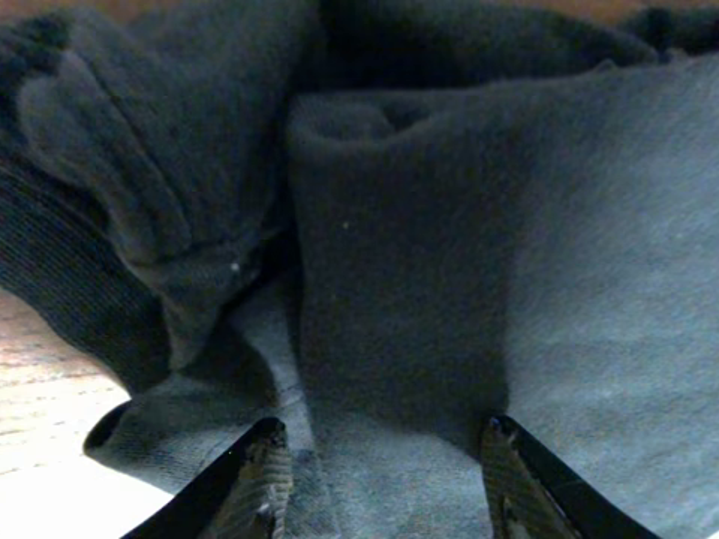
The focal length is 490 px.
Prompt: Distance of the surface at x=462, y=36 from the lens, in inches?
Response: I'd estimate 3.6in.

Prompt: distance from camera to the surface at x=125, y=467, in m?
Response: Close to 0.094m.

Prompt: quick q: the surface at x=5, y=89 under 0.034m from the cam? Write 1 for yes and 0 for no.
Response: 0

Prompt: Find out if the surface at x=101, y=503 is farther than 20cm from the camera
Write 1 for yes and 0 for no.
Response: 0

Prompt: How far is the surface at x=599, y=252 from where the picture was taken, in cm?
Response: The surface at x=599, y=252 sits about 9.0cm away.

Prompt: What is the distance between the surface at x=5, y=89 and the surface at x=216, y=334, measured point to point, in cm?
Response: I'd say 4.7cm.

